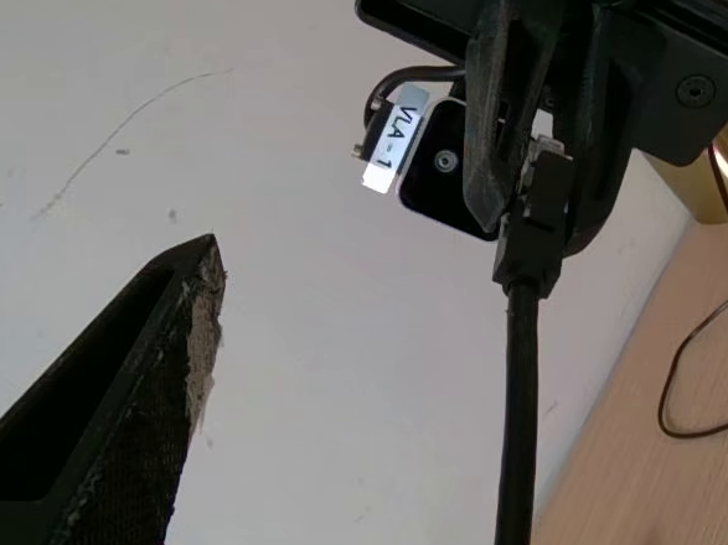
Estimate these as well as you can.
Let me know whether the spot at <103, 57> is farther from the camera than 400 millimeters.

Yes.

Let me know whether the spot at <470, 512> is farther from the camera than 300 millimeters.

Yes.

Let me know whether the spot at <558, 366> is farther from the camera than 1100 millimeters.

No.

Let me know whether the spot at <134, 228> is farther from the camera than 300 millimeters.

Yes.

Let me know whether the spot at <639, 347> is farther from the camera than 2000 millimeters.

No.

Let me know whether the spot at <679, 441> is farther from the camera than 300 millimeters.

Yes.

